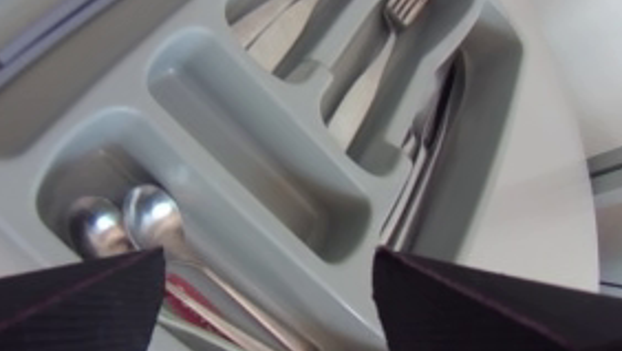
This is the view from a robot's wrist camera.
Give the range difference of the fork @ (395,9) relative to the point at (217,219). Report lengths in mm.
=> 144
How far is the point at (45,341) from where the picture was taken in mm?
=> 62
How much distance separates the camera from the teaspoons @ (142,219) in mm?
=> 203
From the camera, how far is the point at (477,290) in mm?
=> 75
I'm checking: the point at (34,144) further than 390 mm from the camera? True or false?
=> false
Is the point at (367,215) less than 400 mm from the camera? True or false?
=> true
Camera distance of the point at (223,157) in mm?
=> 237
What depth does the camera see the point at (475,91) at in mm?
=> 379
